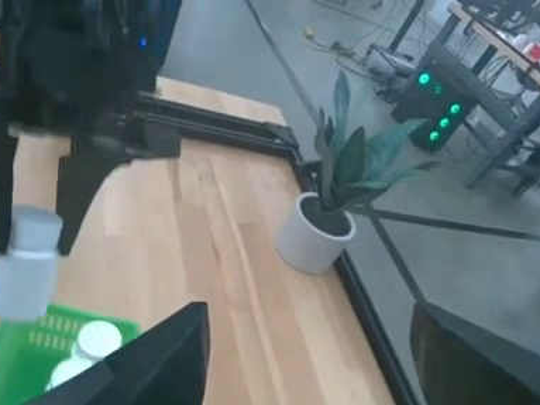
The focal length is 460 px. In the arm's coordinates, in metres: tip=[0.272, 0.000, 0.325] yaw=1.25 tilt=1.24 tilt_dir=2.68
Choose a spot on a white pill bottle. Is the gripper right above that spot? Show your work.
White pill bottle: at (19, 277)
Where the gripper would land: below the image
Error right in the image ≈ -0.109 m
Error up in the image ≈ 0.138 m
Image right, in the arm's axes = (cos(yaw), sin(yaw)) = (cos(1.25), sin(1.25)) = (0.315, 0.949)
Image up, in the arm's axes = (-sin(yaw), cos(yaw)) = (-0.949, 0.315)
Move = error right × image right + error up × image up = -0.109 × (0.315, 0.949) + 0.138 × (-0.949, 0.315) = (-0.165, -0.060) m
Goal = tip + move = (0.272, 0.000) + (-0.165, -0.060) = (0.107, -0.060) m
Length of the move = √((-0.165)² + (-0.060)²) = 0.176 m
Lined up (within 0.02 m)? 0.176 ≥ 0.02, so no
